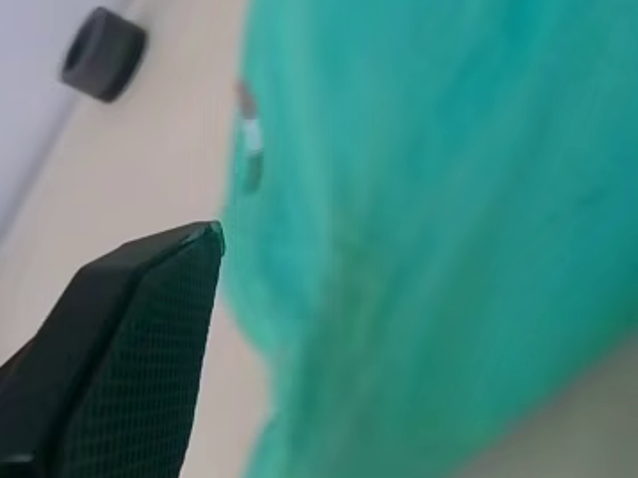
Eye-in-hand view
5 cm — is the point at x=56, y=396 closer than that to the camera? Write 1 for yes and 0 for no. -> 0
From the camera, how far is the point at x=61, y=377, in centimeters? No need to be exact. -> 7 cm
Along the viewing direction, how far away is the point at x=186, y=254, in centimeters? No need to be exact. -> 9 cm
Say the depth of the point at x=186, y=407. Use centimeters. No need to be exact. -> 9 cm
Tell me how far into the scene the point at x=189, y=341 sits, measured from the camera. Use centimeters. No need to be exact. -> 9 cm
What distance is the point at x=116, y=311 from the camera at, in centimeters? No need to be exact. -> 7 cm
For this image, determine the depth of the point at x=129, y=311. Use centimeters. No need to be exact. -> 7 cm
